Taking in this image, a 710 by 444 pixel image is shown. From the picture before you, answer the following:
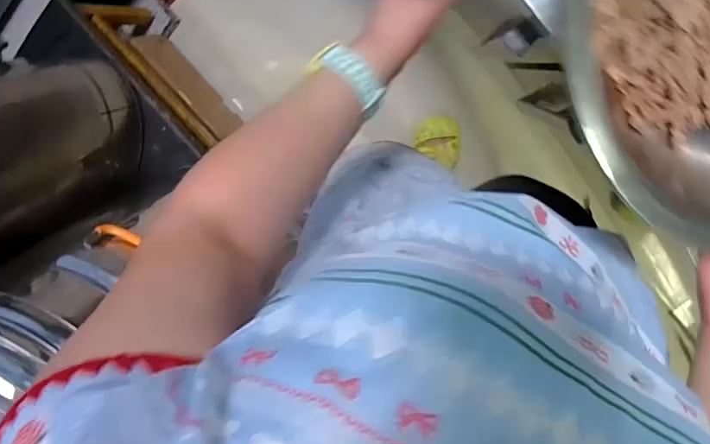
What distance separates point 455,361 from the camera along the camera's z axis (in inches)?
8.53

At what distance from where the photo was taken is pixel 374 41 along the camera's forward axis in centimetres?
44.3

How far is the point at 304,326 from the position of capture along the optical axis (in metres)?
0.234

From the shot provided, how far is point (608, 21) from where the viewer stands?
334 mm

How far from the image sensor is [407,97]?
1.370m

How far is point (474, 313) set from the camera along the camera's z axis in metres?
0.240

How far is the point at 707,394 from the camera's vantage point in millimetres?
333

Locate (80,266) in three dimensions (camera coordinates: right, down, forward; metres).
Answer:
(-0.280, 0.032, 0.489)

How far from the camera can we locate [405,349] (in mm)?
218

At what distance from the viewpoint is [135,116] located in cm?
92.6
